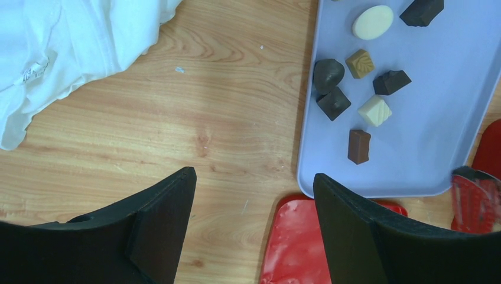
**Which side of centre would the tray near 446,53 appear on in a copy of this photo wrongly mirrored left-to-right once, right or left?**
left

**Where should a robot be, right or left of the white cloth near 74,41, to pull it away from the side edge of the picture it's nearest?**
right

